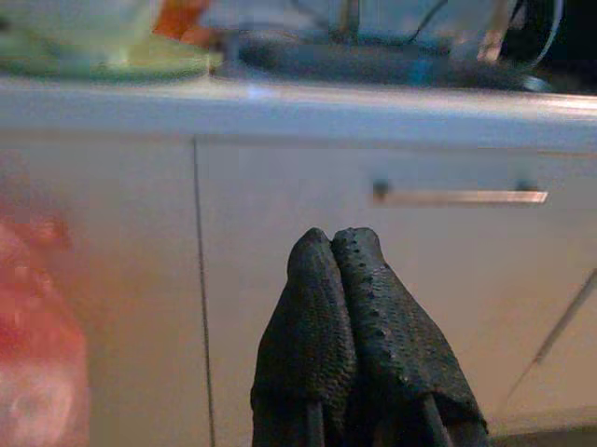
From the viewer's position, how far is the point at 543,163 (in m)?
0.427

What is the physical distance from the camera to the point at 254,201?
397mm

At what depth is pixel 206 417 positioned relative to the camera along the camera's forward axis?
0.618 m

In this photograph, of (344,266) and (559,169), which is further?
(559,169)

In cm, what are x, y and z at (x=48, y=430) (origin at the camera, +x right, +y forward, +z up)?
(-22.1, 32.8, -18.1)

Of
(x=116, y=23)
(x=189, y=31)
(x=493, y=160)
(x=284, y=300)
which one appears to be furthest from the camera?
(x=189, y=31)

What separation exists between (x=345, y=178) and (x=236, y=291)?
0.640 feet

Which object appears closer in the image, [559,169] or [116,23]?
[116,23]

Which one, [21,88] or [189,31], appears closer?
[21,88]

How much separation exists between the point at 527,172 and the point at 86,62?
47.5 centimetres

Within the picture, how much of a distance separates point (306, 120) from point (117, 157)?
17.8 cm

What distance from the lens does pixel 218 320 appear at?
0.492 metres

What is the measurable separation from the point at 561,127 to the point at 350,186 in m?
0.235

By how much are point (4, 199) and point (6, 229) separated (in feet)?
0.120

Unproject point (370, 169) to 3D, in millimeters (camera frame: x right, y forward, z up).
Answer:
(71, 395, 57)

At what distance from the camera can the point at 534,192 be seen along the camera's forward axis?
44.6 cm

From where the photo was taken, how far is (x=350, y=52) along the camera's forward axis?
2.515ft

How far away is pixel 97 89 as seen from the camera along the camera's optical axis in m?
0.315

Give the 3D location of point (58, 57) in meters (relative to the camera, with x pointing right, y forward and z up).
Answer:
(-0.223, 0.342, 0.152)

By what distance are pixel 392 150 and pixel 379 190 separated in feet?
0.154

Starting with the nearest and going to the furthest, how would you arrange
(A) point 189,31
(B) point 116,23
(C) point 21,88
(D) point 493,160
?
1. (C) point 21,88
2. (B) point 116,23
3. (D) point 493,160
4. (A) point 189,31

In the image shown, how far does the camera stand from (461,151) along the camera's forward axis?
0.399 metres

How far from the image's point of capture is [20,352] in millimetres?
320
